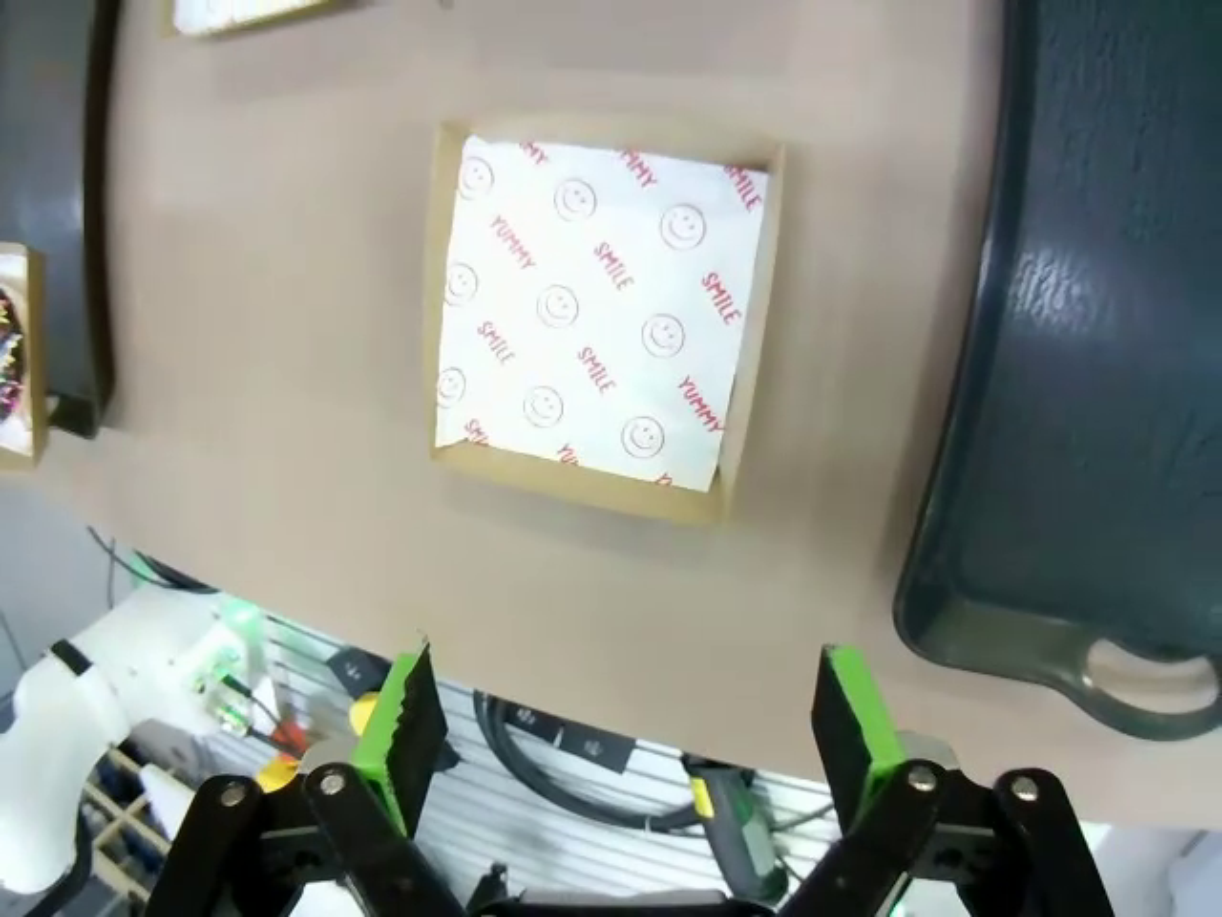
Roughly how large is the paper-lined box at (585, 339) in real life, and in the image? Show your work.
Actual size ≈ 15.3 cm
Edge pixels: (564, 497), (617, 117)
Apparent size = √((617 − 564)² + (497 − 117)²) = 384 px
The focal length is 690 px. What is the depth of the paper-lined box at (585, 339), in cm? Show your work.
Depth = focal length × actual size ÷ apparent size = 690 × 15.3 ÷ 384 = 27.5 cm
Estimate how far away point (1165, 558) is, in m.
0.231
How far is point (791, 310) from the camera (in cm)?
25.1
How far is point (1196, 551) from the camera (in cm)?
22.5
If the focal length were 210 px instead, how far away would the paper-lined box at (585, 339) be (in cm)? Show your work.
Depth = focal length × actual size ÷ apparent size = 210 × 15.3 ÷ 384 = 8.4 cm
